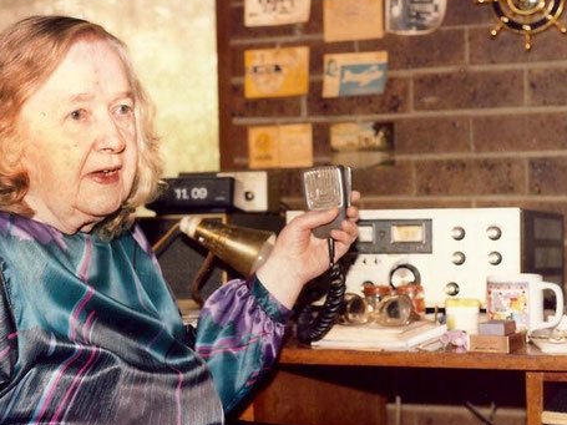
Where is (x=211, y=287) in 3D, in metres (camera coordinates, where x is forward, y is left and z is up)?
(2.23, 0.17, -0.18)

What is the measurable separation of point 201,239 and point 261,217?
23 cm

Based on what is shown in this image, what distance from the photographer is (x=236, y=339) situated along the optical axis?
1774mm

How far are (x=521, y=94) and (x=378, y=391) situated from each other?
37.2 inches

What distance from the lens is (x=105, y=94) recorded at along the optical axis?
148 centimetres

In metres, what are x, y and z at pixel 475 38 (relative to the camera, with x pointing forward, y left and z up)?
(2.72, -0.56, 0.50)

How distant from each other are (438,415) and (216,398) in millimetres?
1390

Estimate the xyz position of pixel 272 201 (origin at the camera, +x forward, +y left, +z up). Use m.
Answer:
(2.35, 0.03, 0.03)

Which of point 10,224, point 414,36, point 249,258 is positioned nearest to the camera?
point 10,224

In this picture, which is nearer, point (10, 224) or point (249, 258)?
point (10, 224)

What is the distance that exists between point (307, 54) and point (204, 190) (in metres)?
0.82

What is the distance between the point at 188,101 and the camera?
3039 millimetres

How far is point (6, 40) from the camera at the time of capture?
1.45m

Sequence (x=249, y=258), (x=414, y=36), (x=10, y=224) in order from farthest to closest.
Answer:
(x=414, y=36) > (x=249, y=258) > (x=10, y=224)

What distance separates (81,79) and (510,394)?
1.82 metres

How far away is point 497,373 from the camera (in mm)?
2803

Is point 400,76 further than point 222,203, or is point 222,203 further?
point 400,76

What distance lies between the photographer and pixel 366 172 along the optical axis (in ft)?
9.32

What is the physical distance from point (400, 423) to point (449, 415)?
5.9 inches

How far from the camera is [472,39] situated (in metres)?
2.73

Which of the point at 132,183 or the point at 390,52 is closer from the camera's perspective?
the point at 132,183

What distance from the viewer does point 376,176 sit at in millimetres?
2834

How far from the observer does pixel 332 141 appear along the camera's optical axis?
9.38 feet
